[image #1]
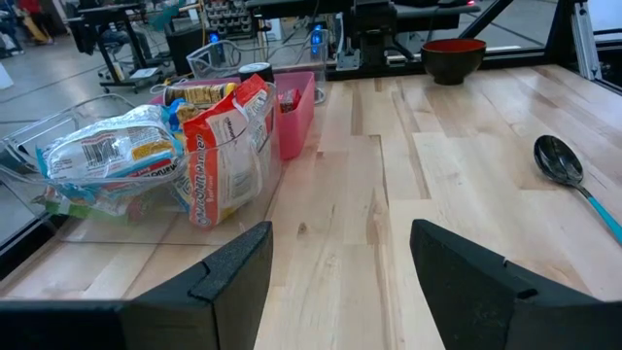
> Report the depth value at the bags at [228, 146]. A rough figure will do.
Seen from the camera, the bags at [228, 146] lies at a depth of 10 inches.
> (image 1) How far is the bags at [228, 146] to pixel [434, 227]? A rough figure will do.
The straight-line distance between the bags at [228, 146] and pixel [434, 227] is 8 inches.
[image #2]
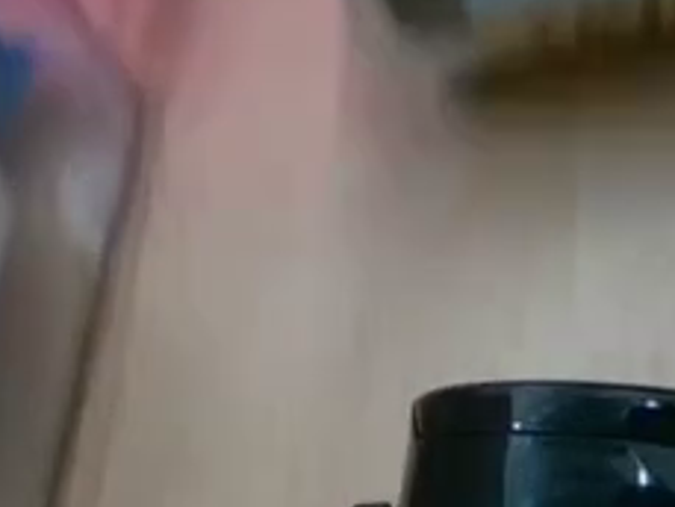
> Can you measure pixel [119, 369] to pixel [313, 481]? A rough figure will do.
The actual distance between pixel [119, 369] and pixel [313, 481] is close to 2 inches.
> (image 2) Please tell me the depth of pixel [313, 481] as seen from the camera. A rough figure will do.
Relative to the camera, pixel [313, 481] sits at a depth of 6 inches.
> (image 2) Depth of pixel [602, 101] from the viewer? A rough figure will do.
Relative to the camera, pixel [602, 101] sits at a depth of 7 inches.
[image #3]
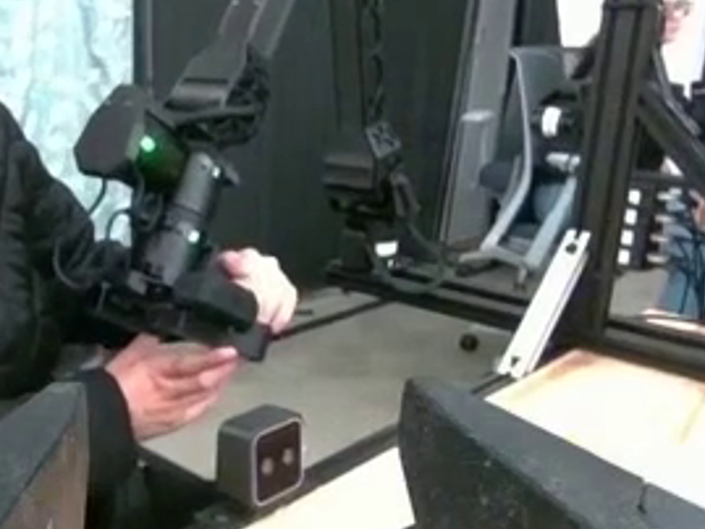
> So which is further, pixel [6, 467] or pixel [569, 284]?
For pixel [6, 467] versus pixel [569, 284], the deeper object is pixel [569, 284].
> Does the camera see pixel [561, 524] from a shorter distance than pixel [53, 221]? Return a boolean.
true
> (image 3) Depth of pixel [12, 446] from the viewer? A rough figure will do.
The distance from the camera to pixel [12, 446] is 3 inches.
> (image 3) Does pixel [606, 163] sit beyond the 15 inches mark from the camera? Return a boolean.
true
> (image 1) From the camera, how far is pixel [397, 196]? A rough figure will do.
Pixel [397, 196] lies at roughly 13 inches from the camera.
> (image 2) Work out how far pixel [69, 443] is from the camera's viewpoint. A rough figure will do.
Along the camera's viewing axis, pixel [69, 443] is 7 inches out.
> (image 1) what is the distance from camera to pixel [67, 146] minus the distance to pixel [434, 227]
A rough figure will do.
Pixel [67, 146] is farther from the camera than pixel [434, 227] by 8 inches.
